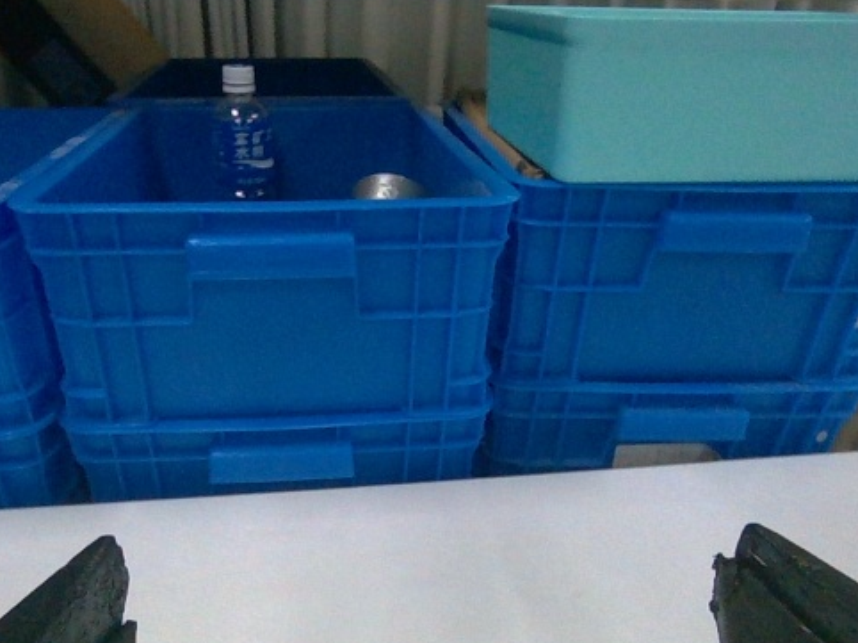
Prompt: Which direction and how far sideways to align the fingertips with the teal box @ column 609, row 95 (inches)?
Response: That's 5.8 inches right.

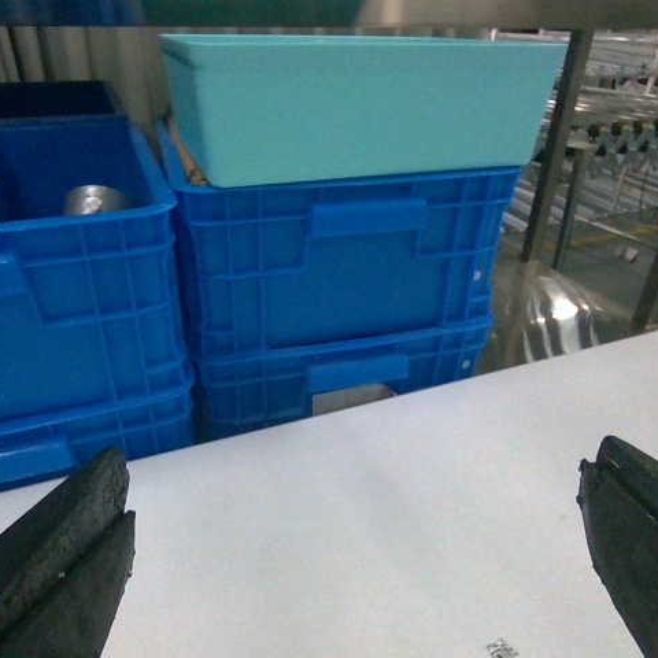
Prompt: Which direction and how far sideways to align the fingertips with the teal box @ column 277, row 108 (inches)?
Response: That's 1.3 inches left.

